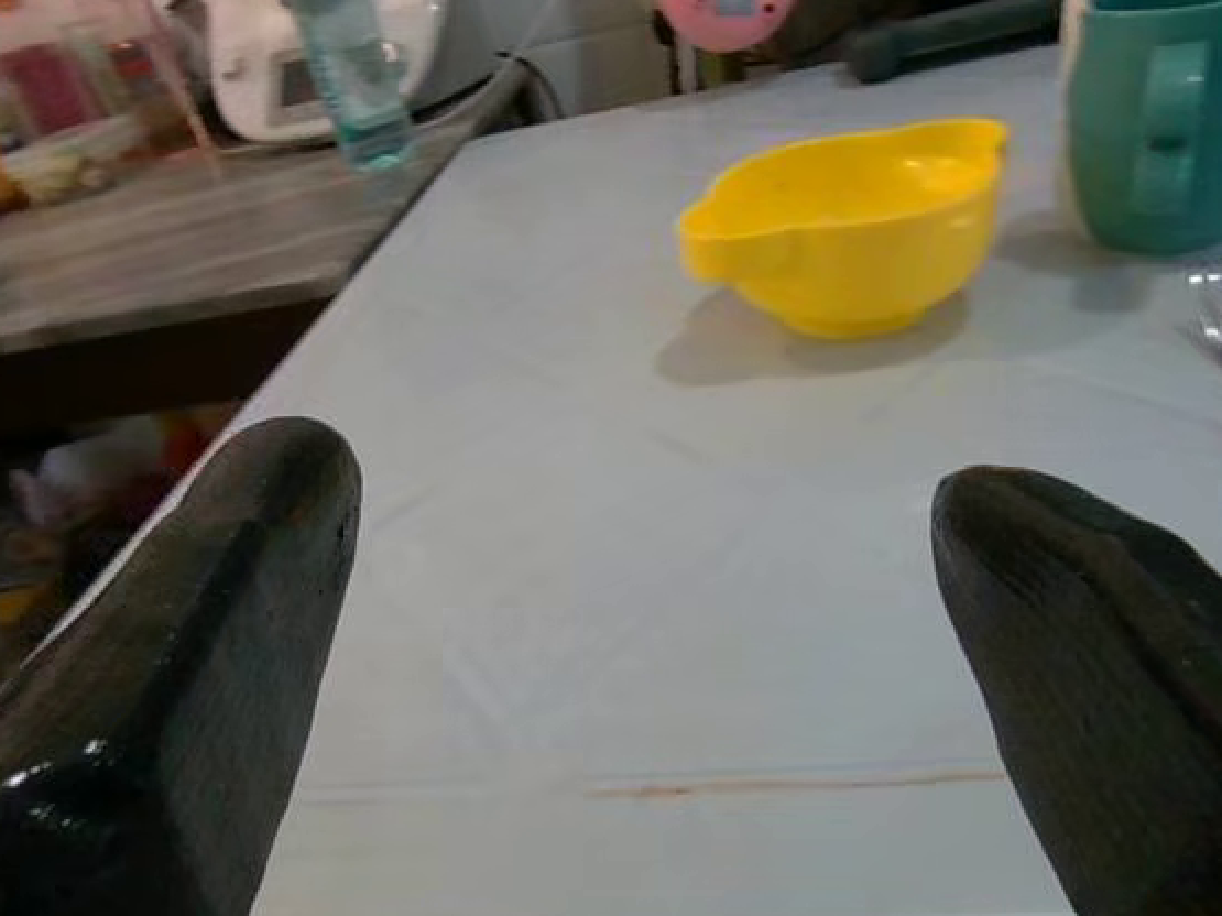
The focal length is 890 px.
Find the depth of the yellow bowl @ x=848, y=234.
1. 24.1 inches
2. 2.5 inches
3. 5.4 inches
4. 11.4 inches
4.
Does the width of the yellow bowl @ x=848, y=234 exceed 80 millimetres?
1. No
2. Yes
2.
